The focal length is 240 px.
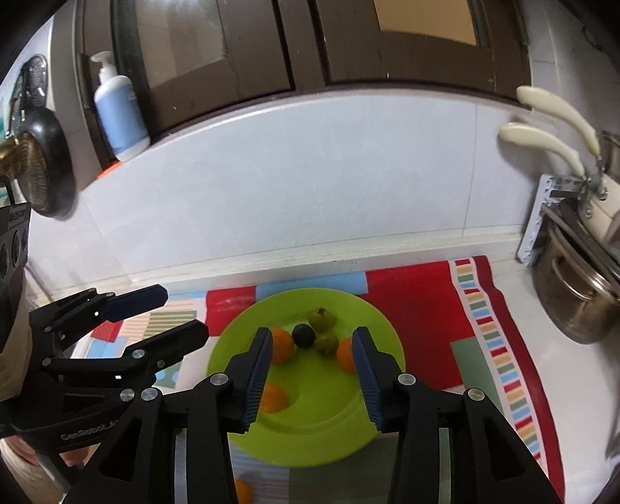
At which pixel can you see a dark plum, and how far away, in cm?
(303, 334), 25.7 cm

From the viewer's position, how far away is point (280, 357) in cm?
23.7

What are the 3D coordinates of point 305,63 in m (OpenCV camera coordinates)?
(-0.007, -0.238, 0.238)

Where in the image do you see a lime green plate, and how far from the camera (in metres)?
[382,332], 0.247 metres

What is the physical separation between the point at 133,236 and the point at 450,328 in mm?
477

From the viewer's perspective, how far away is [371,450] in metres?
0.163

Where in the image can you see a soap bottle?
(117, 111)

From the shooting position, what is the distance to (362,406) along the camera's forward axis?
191mm

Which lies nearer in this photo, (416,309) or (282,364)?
(282,364)

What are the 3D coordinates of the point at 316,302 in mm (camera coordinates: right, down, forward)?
(8, 64, 303)

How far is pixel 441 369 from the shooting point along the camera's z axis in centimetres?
21.2

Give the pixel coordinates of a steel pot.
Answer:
[577,300]

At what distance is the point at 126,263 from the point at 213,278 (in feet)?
0.619

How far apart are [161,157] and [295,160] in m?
0.169

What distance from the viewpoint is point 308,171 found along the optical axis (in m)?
0.266

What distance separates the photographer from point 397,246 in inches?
12.53

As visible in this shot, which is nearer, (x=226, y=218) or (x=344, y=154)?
(x=344, y=154)

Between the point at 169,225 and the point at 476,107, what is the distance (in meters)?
0.434

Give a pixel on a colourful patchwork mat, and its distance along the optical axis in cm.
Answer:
(426, 288), 29.6 cm

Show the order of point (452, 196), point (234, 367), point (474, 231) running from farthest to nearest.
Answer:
1. point (474, 231)
2. point (452, 196)
3. point (234, 367)

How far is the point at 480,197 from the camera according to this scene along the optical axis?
0.273 metres

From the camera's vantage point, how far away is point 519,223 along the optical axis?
290 mm
